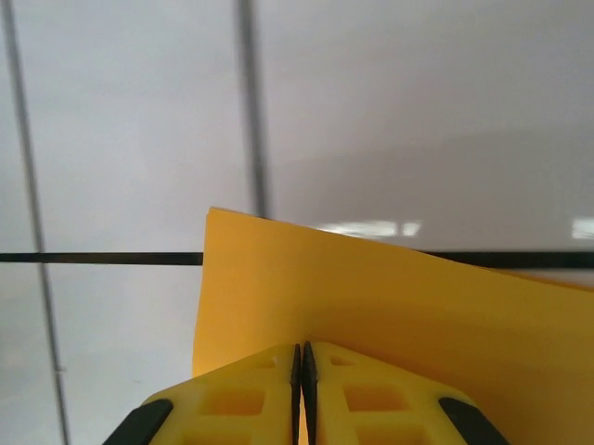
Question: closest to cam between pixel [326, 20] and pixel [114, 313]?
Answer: pixel [326, 20]

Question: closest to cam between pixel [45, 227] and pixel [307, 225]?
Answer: pixel [307, 225]

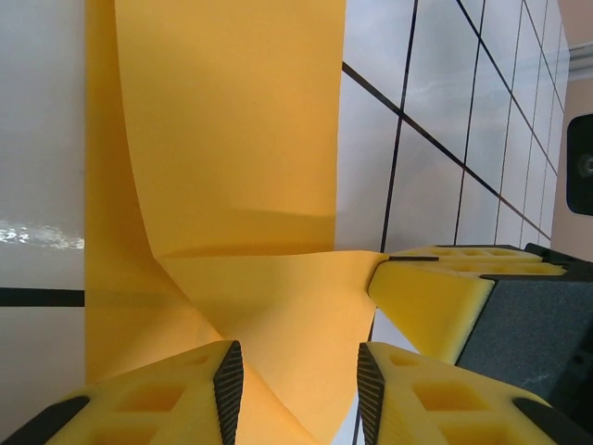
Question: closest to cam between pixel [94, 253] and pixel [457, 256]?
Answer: pixel [94, 253]

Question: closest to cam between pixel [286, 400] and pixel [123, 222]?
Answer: pixel [123, 222]

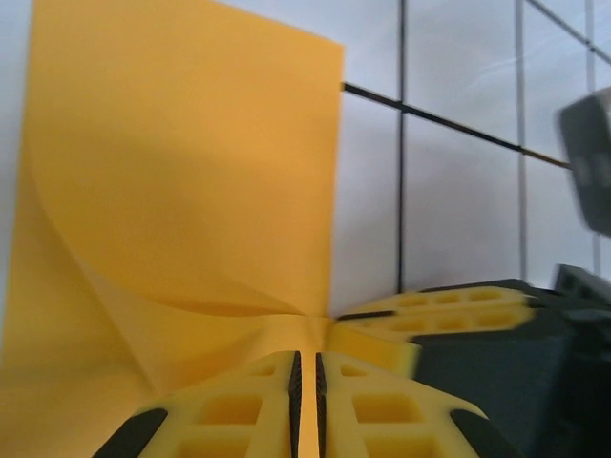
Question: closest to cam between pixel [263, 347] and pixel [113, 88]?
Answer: pixel [113, 88]

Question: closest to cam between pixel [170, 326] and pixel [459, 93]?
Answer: pixel [170, 326]

